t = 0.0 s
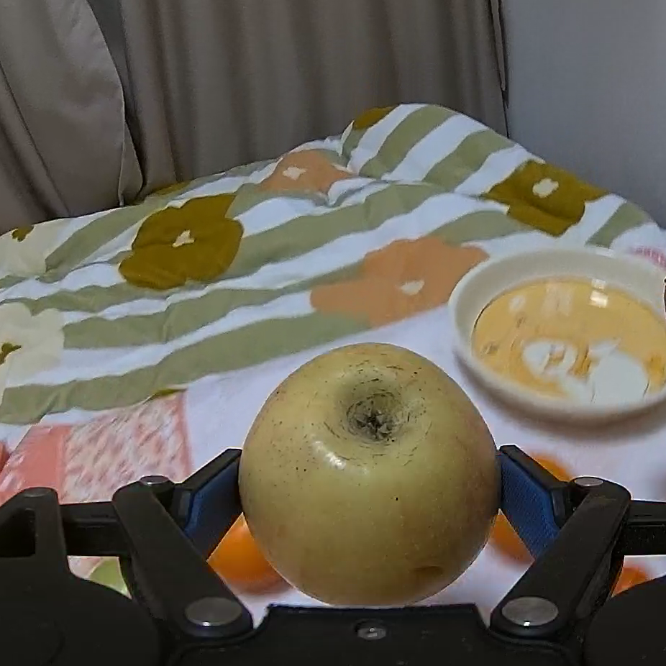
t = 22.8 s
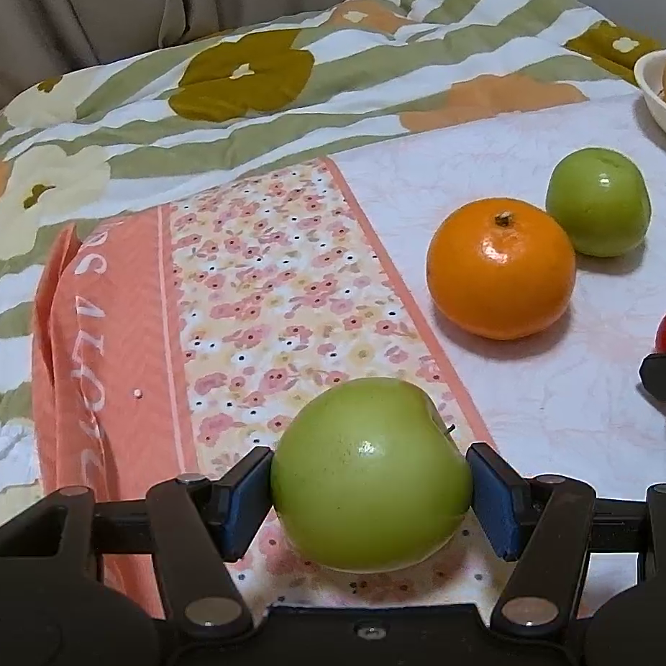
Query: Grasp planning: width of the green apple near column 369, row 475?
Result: around 4.8 cm
